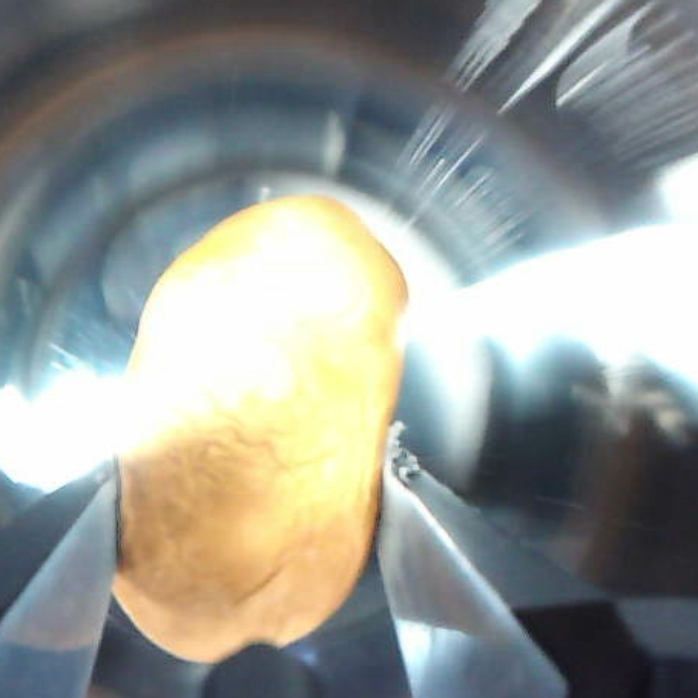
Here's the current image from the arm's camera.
For my lab report, what is the width of the orange-brown potato in cm? No need to be exact. Digits only. 5
Compute the real length of the orange-brown potato. (in cm) No need to be exact. Digits only. 8
So how far away from us is the orange-brown potato in this picture in cm? No need to be exact. Digits only. 12
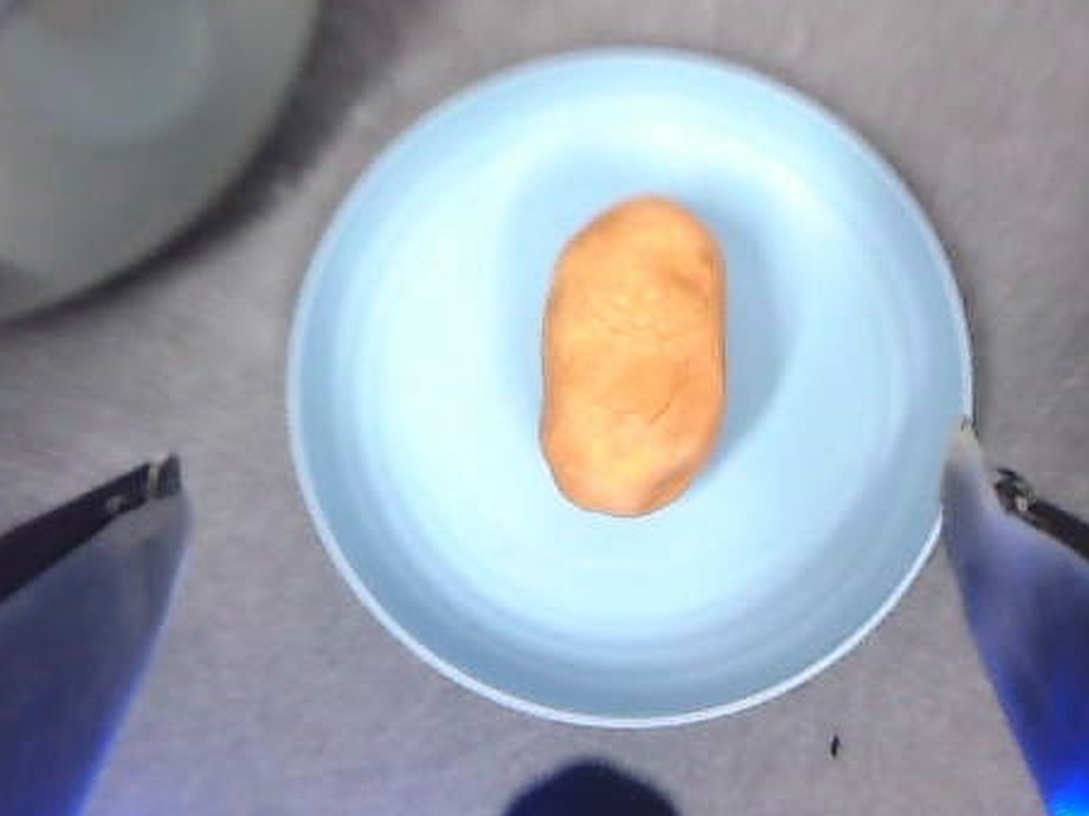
For my lab report, what is the width of the potato in cm? No need to be exact. Digits only. 5
Compute the real length of the potato. (in cm) No need to be exact. Digits only. 9
So how far away from us is the steamer in this picture in cm? No need to be exact. Digits only. 28
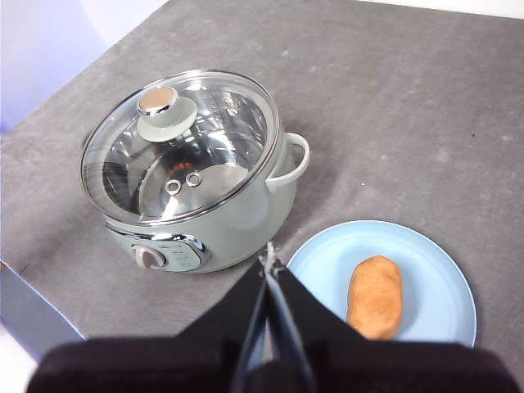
For my lab report, what is the width of the steamer in cm? No need to be exact. Digits only. 23
So how far away from us is the steamer in this picture in cm? No need to be exact. Digits only. 40
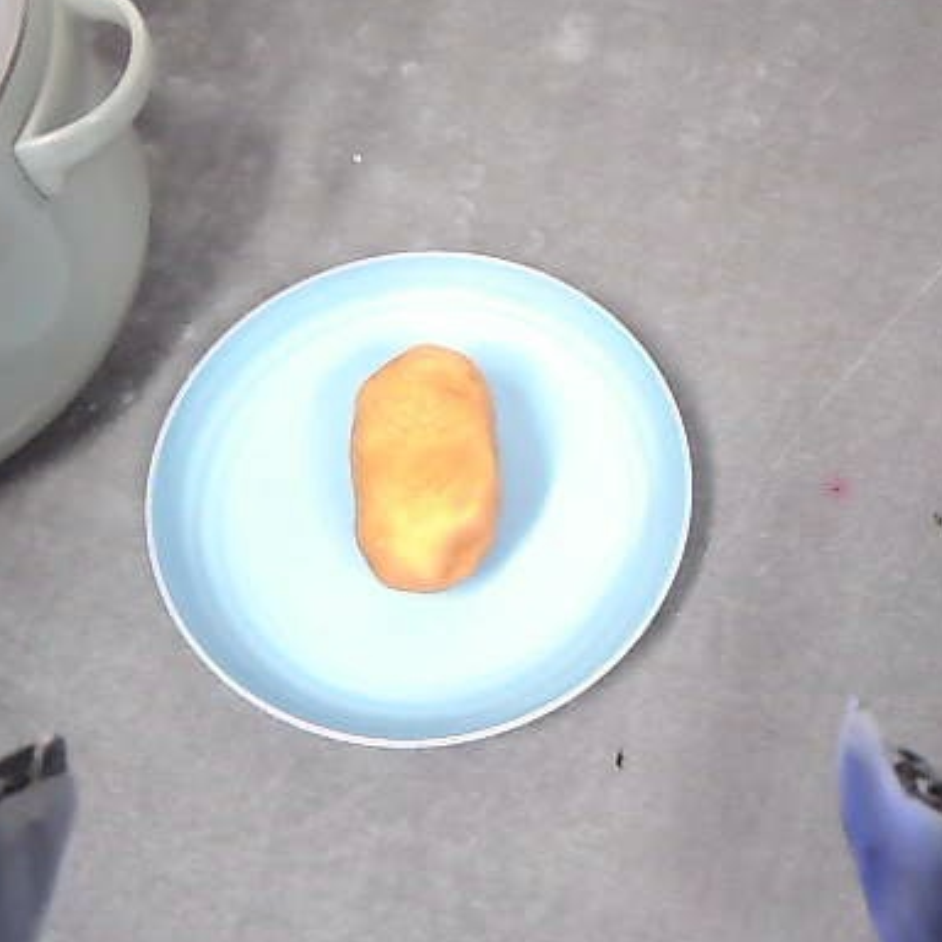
So how far away from us is the potato in this picture in cm? No need to be exact. Digits only. 37
